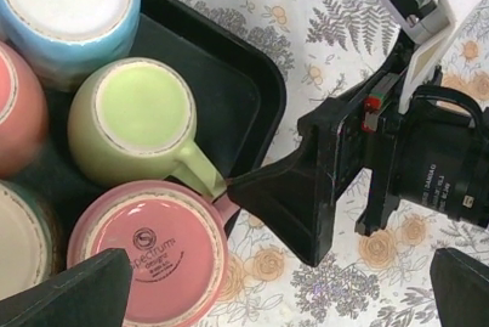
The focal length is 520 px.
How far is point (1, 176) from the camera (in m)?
0.31
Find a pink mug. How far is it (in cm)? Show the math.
Pixel: (151, 218)
Edges: (69, 242), (223, 276)
Span in the image = sqrt((223 - 69)^2 + (276 - 242)^2) = 158 px
Physical span: about 8.3 cm
Distance = focal length * physical span / span in the image = 520 * 8.3 / 158 = 27.3 cm
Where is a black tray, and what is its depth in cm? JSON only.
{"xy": [233, 77], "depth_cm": 42.8}
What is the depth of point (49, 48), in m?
0.30
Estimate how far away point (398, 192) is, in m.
0.29
